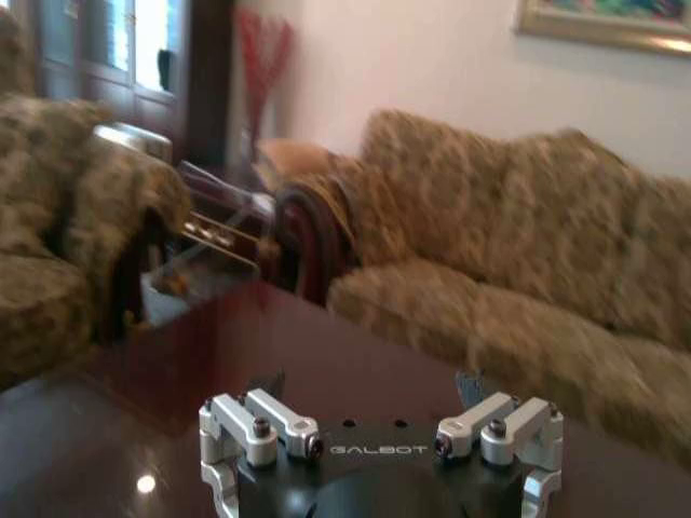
The camera depth at the point at (347, 212) is 1.48m.
The camera depth at the point at (550, 160) is 1.61m.
The camera depth at the point at (243, 235) is 1.63m.
The camera depth at the point at (537, 62) is 1.80m.
The camera depth at the point at (324, 220) is 1.38m.
